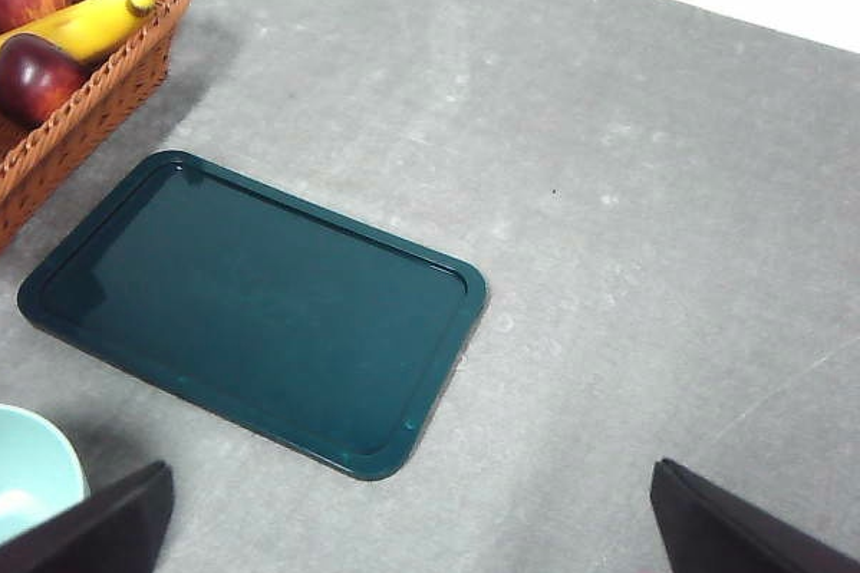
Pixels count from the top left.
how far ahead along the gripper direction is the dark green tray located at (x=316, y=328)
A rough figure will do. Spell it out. Twenty-eight centimetres
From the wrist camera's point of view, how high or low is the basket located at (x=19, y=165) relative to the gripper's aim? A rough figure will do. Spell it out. Two centimetres up
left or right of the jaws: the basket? Left
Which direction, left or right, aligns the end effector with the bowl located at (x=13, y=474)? Left
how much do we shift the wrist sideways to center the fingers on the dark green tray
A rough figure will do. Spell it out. Six centimetres to the left
